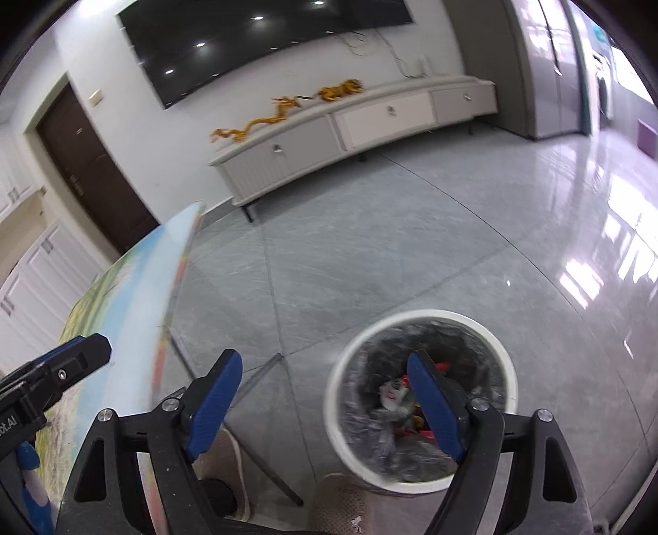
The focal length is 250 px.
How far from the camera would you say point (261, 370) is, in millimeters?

656 millimeters

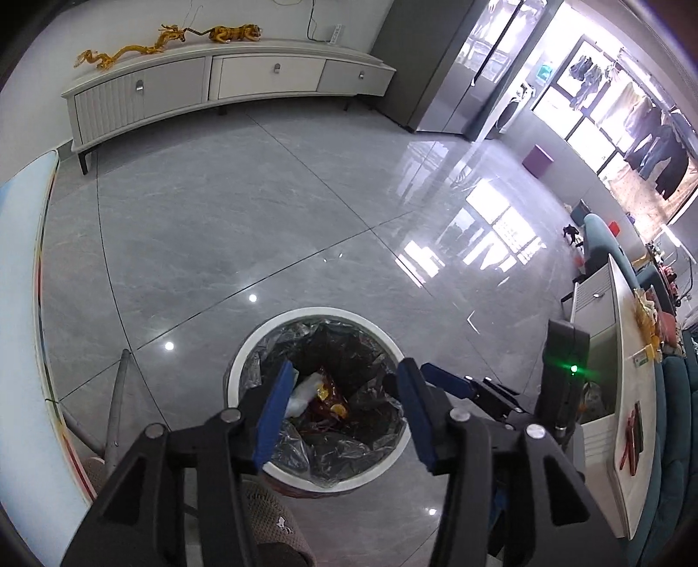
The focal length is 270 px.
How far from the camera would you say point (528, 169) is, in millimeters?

2543 millimeters

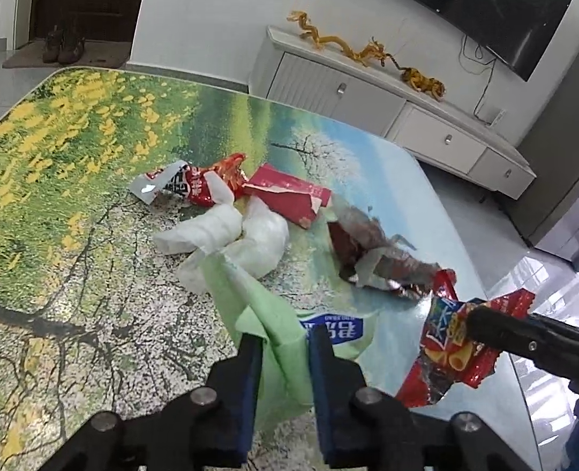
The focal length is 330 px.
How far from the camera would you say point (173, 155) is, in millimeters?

300 millimeters

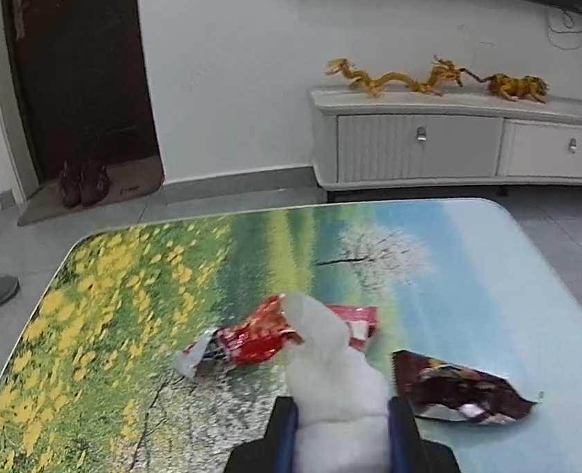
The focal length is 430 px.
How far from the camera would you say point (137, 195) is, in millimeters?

1829 millimeters

